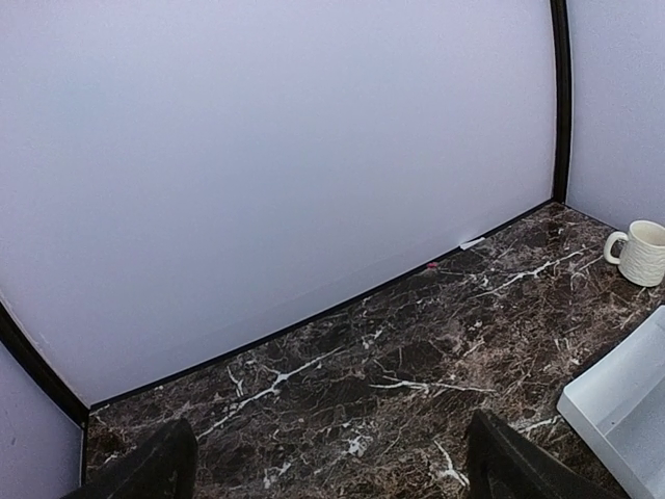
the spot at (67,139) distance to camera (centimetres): 36.4
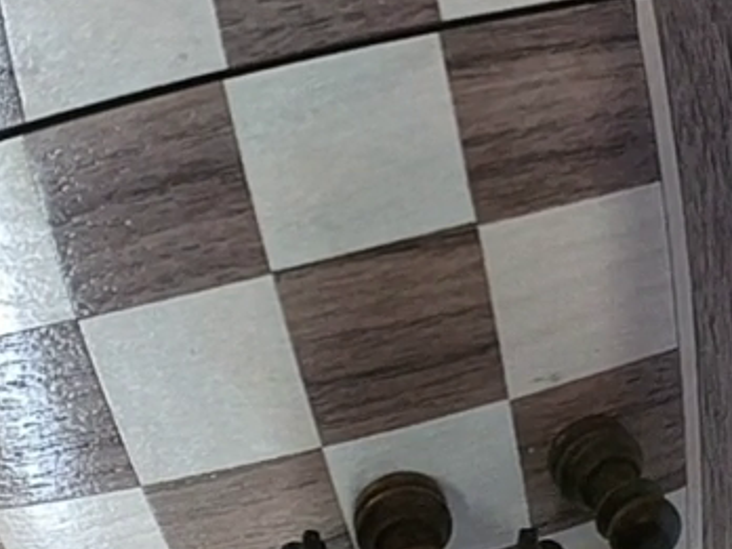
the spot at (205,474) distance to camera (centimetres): 11.1
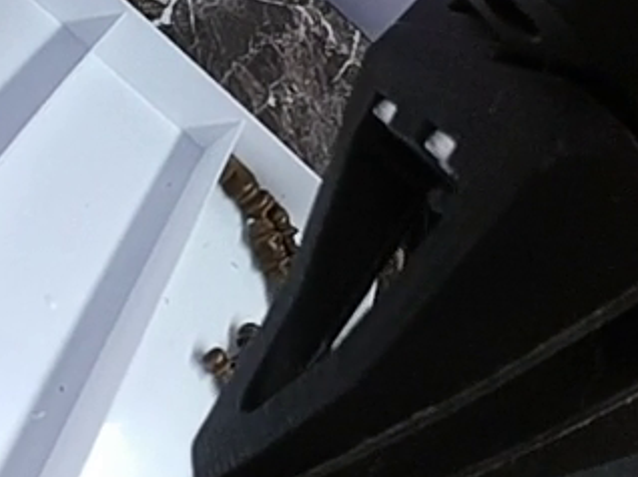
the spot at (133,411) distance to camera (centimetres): 26.1
